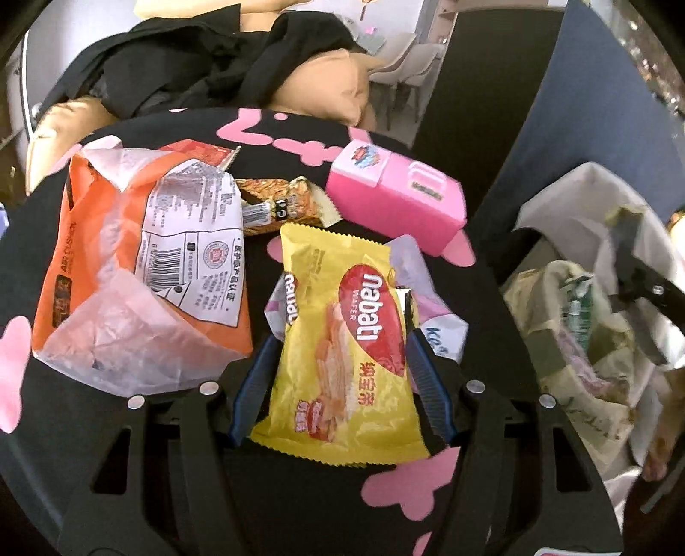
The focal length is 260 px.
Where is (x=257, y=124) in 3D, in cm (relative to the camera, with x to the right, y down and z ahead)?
(-11.3, -20.4, 30.7)

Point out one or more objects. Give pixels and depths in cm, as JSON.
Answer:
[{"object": "pink box", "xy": [398, 197], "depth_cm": 18.4}, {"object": "brown snack wrapper", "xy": [283, 201], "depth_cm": 16.3}, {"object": "yellow Nabati wafer wrapper", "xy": [347, 338], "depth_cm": 11.5}]

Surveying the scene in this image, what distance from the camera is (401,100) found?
2.399 m

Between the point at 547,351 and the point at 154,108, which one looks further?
the point at 154,108

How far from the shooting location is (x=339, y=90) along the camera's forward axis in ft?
1.147

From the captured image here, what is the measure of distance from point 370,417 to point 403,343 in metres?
0.039

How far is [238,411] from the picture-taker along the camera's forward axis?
0.066 meters

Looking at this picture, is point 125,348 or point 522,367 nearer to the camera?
point 125,348

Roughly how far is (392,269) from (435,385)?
0.248 ft

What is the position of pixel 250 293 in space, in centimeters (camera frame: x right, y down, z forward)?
(-5.3, 1.2, 15.0)

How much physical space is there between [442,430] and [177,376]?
0.330ft

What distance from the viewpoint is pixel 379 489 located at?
95 mm

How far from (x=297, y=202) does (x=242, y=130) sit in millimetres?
204

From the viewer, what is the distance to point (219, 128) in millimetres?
279

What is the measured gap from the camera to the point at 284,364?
10.4 cm

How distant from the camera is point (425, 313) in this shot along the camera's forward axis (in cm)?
14.9

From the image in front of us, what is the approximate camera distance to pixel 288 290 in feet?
0.384

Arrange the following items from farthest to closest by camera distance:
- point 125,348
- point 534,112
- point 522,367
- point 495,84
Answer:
point 495,84, point 534,112, point 522,367, point 125,348
